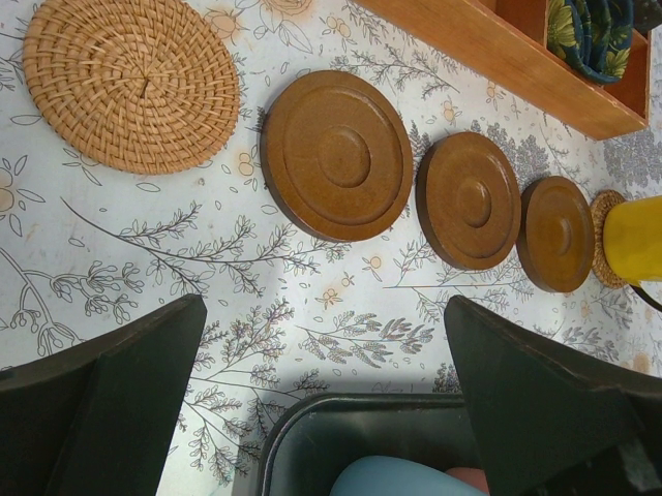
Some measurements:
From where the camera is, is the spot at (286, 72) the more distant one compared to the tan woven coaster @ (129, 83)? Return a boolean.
true
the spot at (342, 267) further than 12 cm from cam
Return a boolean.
true
